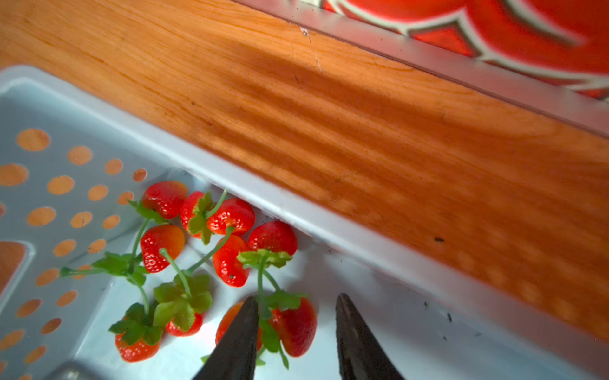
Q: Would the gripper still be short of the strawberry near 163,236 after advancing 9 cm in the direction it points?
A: no
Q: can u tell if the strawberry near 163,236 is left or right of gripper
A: left
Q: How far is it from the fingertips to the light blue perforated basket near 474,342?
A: 9.1 cm
